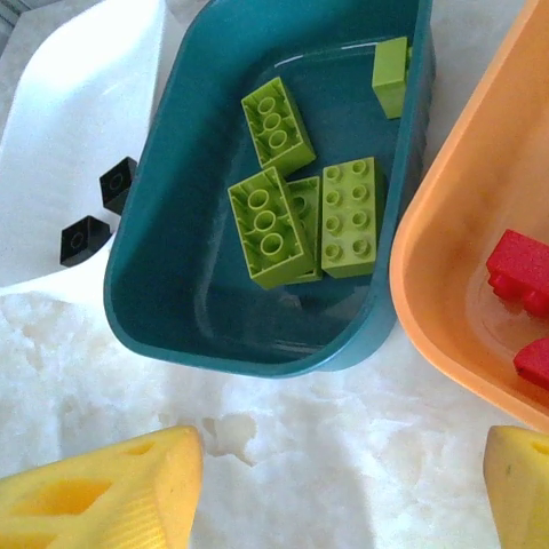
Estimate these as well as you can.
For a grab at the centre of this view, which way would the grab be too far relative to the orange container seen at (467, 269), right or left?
left
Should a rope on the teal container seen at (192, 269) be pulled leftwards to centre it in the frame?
no
